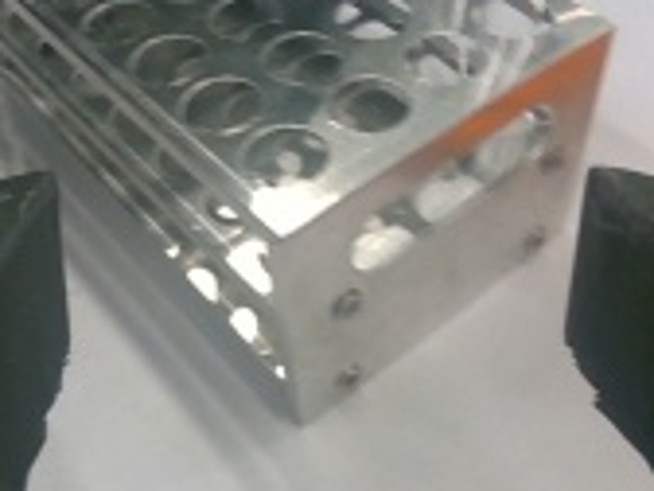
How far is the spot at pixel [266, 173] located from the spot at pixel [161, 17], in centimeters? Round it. About 6 cm
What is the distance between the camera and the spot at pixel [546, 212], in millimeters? About 242 mm
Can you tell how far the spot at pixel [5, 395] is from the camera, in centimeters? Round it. About 8 cm
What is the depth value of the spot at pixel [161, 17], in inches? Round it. About 8 in
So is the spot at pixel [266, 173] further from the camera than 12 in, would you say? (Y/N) N
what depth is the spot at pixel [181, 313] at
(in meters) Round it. About 0.24 m
